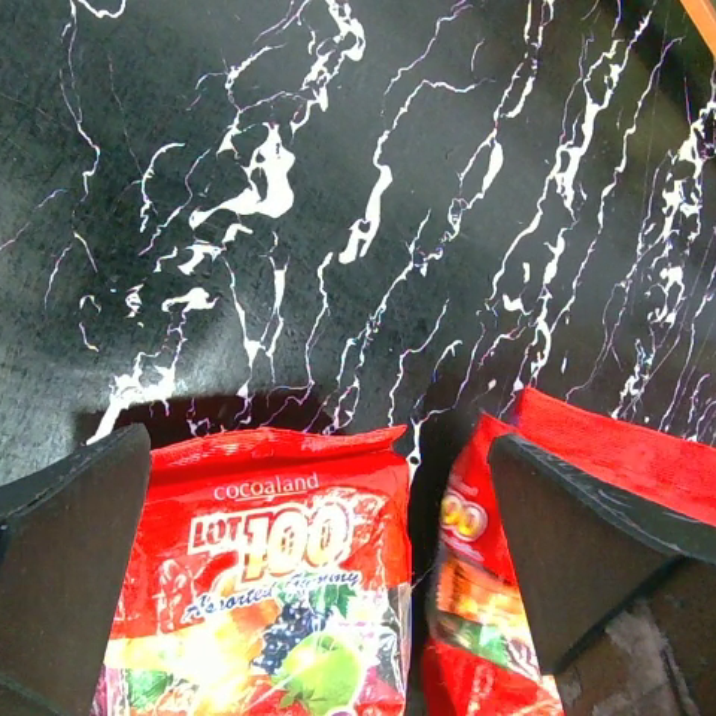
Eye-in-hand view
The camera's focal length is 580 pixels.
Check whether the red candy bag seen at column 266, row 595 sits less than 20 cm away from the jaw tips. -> yes
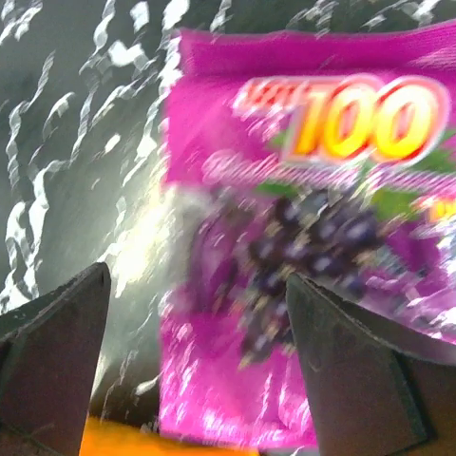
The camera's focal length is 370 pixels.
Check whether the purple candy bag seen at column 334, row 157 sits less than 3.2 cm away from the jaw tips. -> no
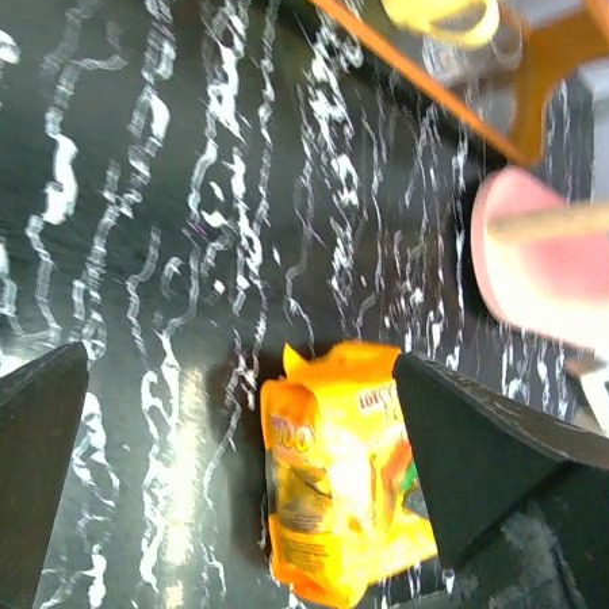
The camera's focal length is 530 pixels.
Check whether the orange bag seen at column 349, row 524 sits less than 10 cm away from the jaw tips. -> no
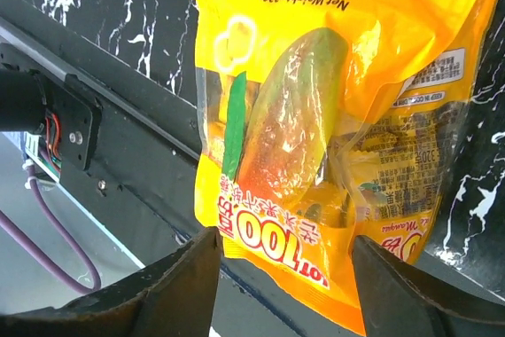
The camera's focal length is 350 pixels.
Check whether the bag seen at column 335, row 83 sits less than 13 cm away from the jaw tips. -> yes
